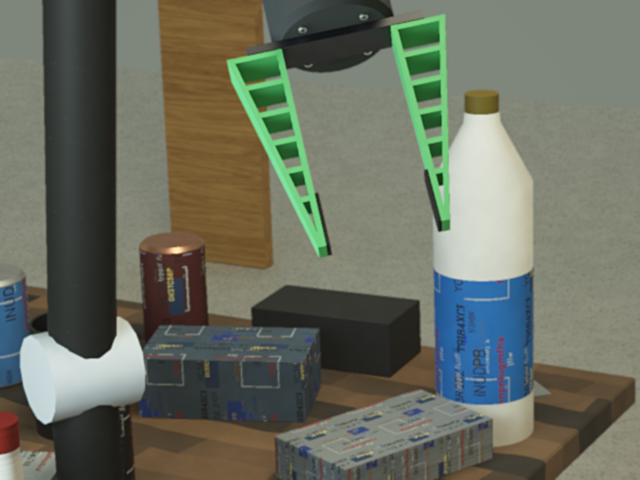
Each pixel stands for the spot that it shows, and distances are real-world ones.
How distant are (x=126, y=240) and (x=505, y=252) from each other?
325.3 centimetres

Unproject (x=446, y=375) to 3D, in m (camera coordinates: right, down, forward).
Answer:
(0.112, 0.120, 1.681)

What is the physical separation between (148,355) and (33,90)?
5.023 meters

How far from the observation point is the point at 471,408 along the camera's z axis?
5.490 ft

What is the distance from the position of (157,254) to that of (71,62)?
62.6cm

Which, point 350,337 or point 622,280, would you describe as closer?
point 350,337

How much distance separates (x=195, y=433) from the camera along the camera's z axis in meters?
1.734

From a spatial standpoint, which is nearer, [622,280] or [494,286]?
[494,286]

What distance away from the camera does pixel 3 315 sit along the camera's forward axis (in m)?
1.838

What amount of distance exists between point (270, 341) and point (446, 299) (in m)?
0.209

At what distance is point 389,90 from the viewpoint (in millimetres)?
6473

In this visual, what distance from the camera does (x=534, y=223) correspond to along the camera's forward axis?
190.76 inches

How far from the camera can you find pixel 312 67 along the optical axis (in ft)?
3.497

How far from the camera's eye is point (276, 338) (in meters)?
1.797

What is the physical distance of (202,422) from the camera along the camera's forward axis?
1.760 metres

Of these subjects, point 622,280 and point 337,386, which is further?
point 622,280

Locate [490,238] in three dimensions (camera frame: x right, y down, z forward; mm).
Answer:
(147, -1, 1626)
